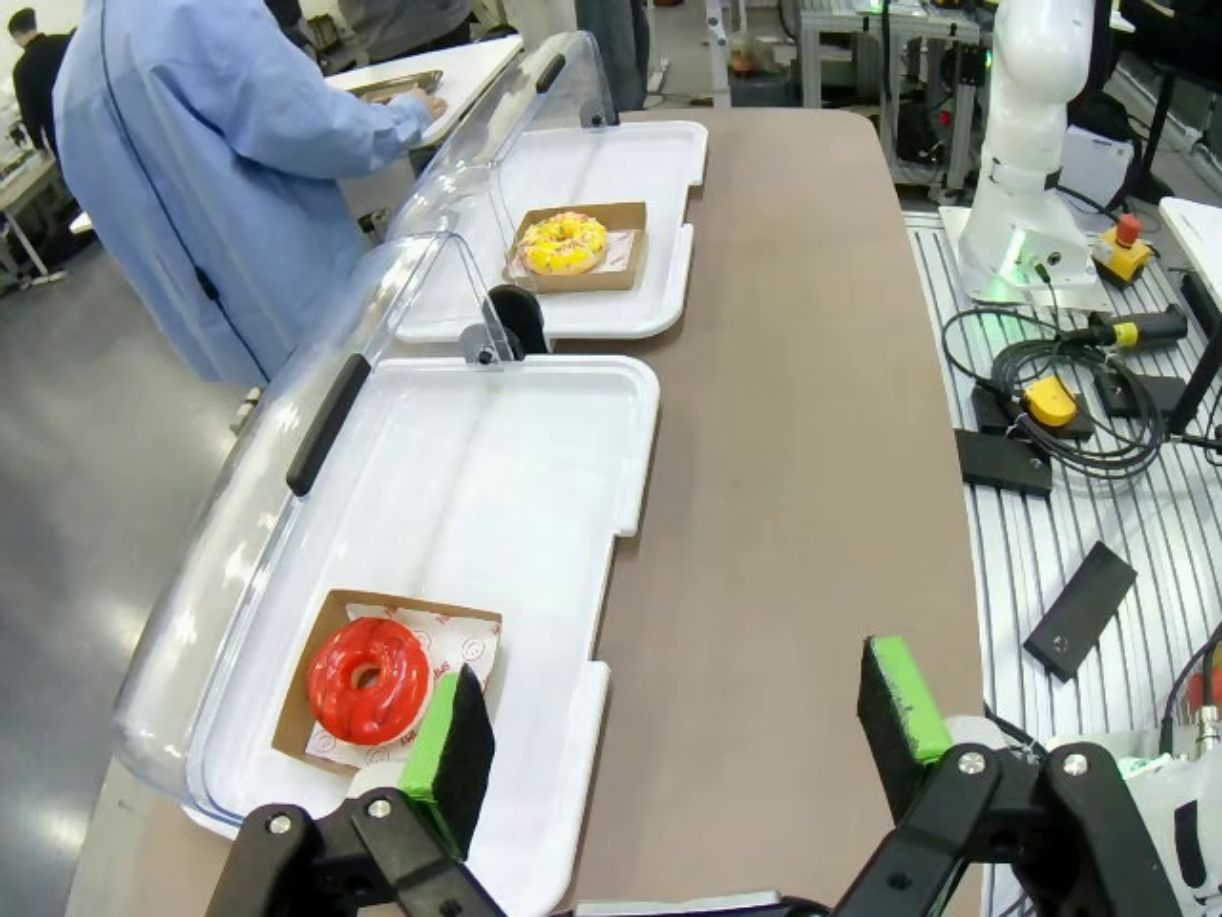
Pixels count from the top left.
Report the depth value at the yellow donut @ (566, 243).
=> 71.6 centimetres
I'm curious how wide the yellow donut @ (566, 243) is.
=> 9.6 centimetres
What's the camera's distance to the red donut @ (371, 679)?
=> 42.7 centimetres
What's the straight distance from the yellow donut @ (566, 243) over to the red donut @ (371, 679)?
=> 49.3 centimetres
